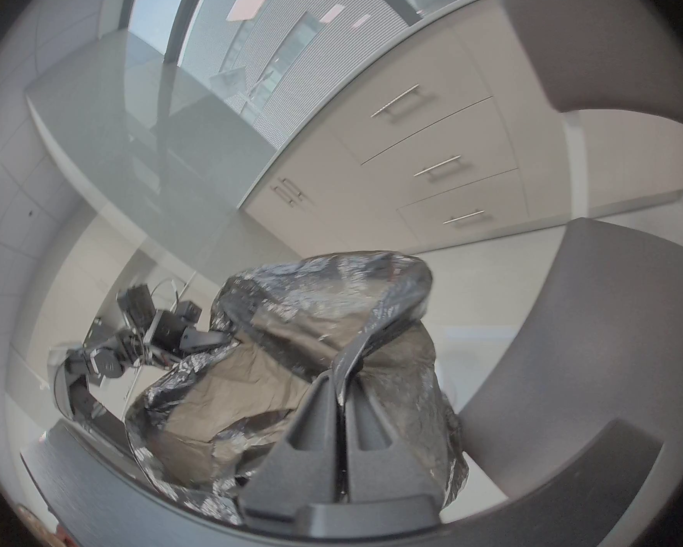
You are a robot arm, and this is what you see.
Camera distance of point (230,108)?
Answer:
About 40.6 in.
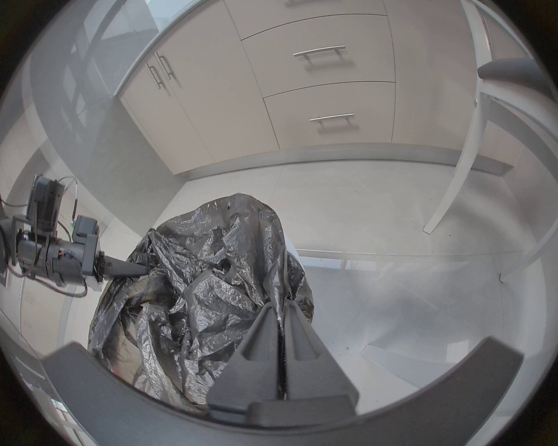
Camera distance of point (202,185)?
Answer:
About 34.4 in.
